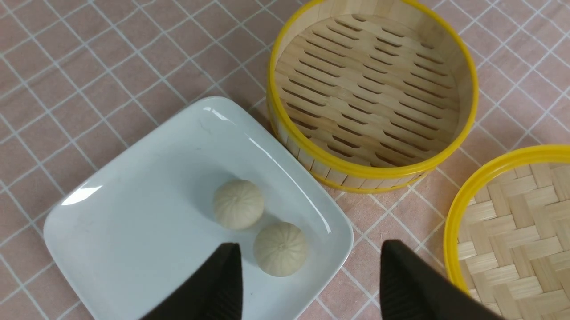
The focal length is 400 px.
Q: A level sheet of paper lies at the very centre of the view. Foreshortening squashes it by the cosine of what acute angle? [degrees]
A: 21
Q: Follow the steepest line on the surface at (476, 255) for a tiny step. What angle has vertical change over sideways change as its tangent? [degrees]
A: 6
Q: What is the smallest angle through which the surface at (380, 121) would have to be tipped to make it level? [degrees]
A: 3
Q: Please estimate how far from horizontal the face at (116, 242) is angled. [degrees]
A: 2
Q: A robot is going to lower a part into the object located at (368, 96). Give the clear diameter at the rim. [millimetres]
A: 205
